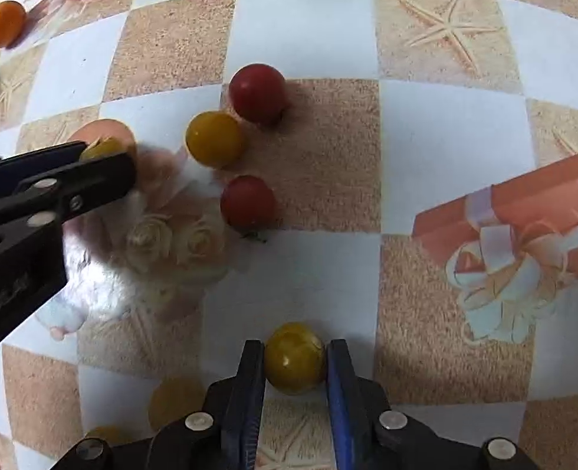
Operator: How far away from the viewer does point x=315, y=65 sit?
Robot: roughly 142 mm
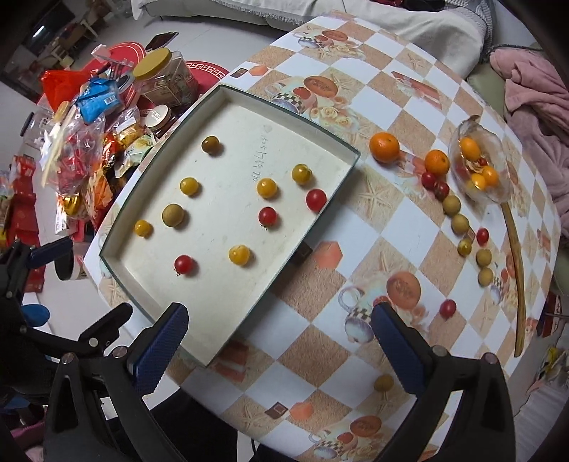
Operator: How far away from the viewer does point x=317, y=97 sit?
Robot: roughly 256 mm
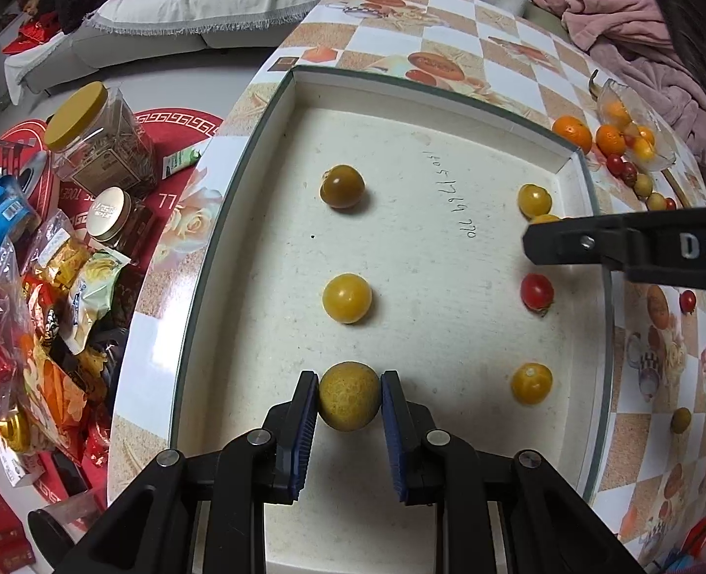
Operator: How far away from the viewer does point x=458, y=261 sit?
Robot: roughly 156 mm
